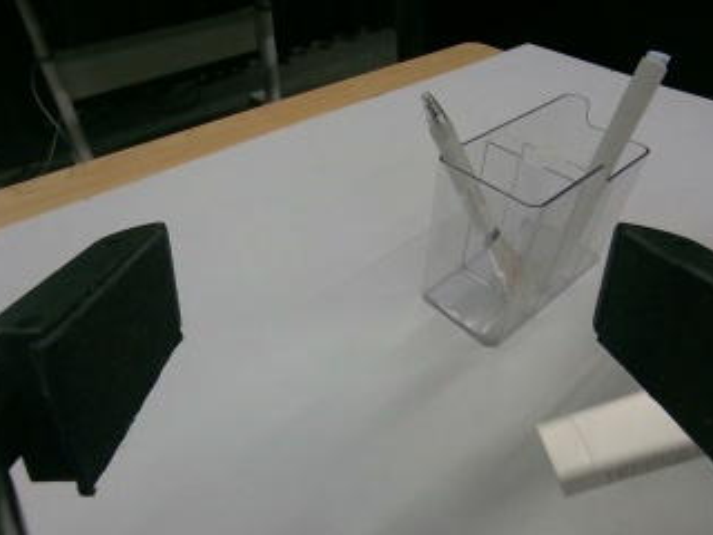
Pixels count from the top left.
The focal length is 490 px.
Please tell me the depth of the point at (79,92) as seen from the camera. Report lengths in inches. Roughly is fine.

Looks like 61 inches.

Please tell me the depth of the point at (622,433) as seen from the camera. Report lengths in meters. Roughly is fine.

Its depth is about 0.15 meters.

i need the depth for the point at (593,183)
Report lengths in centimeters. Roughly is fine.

Maybe 25 centimeters.

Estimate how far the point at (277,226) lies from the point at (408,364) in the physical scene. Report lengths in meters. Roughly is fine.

Roughly 0.16 meters in a straight line.

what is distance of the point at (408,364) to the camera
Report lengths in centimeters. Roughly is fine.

Somewhere near 28 centimeters.

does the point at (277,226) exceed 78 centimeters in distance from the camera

No

